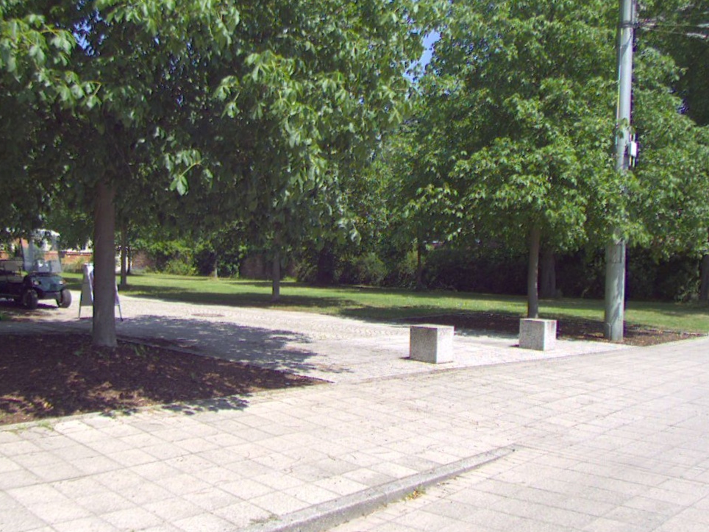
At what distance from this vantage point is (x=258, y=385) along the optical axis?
785 cm

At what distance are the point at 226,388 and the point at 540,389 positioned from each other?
364 cm

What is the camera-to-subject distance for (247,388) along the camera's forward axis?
302 inches

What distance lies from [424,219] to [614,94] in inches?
172

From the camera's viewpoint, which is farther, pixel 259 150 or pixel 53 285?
pixel 53 285

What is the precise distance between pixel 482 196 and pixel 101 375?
10.1 m

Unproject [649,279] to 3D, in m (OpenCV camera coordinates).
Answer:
(11.95, 0.56, 33.00)

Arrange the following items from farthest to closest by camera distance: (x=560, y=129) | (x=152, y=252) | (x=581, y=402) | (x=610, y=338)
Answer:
(x=152, y=252) → (x=560, y=129) → (x=610, y=338) → (x=581, y=402)

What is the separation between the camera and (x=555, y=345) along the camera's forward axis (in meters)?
13.5

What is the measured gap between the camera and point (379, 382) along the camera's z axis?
8479 mm

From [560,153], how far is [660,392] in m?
6.42

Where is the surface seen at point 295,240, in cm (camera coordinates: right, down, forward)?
(-93, -38, 1126)

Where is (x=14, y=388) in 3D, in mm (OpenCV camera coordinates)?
(-3295, 1149, 6648)

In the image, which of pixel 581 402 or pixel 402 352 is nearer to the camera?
pixel 581 402

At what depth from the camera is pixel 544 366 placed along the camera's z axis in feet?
35.5

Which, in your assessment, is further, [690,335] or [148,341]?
[690,335]

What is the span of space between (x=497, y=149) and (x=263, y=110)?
1070 centimetres

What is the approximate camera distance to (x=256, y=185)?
7.96m

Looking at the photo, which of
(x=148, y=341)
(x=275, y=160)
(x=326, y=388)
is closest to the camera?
(x=275, y=160)

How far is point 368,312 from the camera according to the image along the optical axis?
64.0ft

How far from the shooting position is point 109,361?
8.00 meters

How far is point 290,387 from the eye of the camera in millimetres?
7661

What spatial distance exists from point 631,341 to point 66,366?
12055mm
